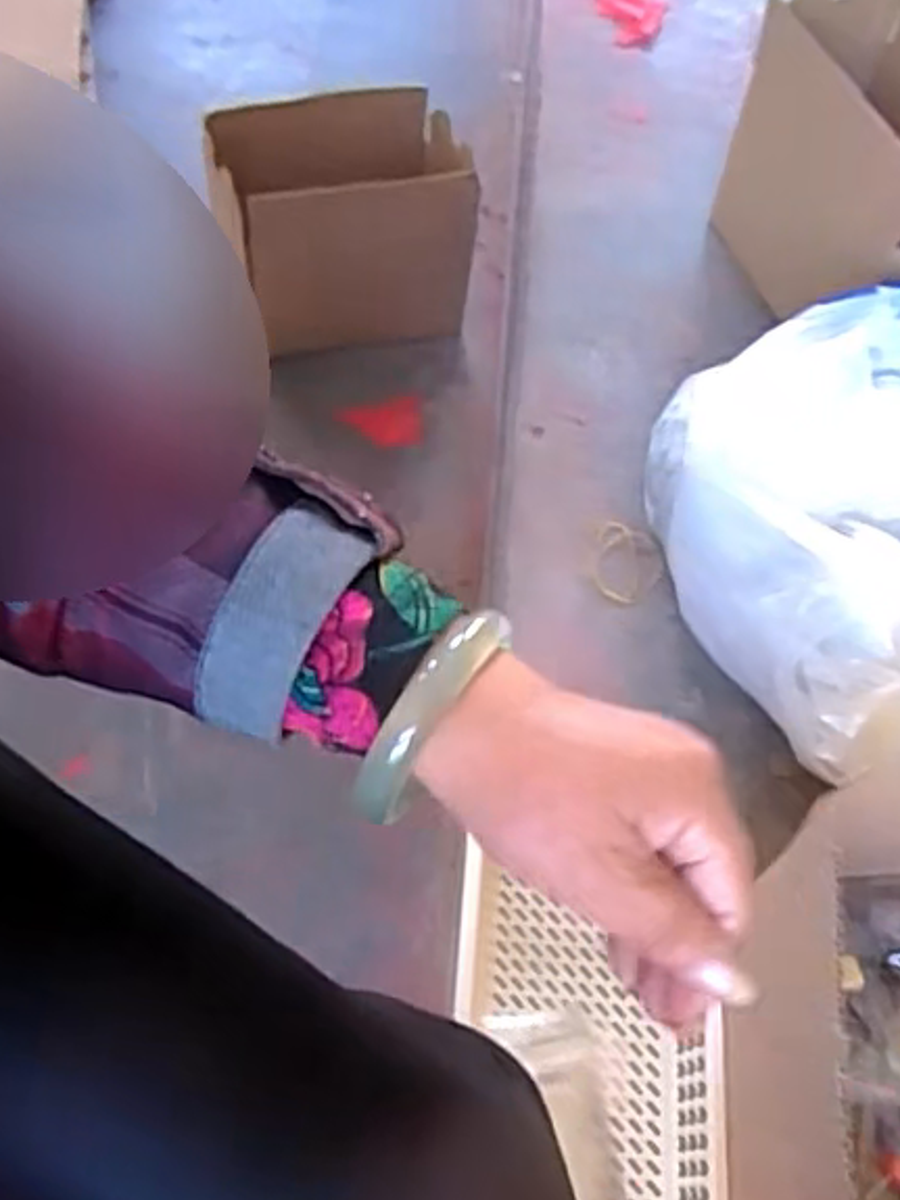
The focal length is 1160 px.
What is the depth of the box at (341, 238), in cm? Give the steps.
Opposite edges: (207, 193), (479, 193)
True size ≈ 23.3 cm
Size in the image = 479 - 207 = 272 px
Distance from the camera = focal length * true size / size in the image = 1160 * 23.3 / 272 = 99.4 cm
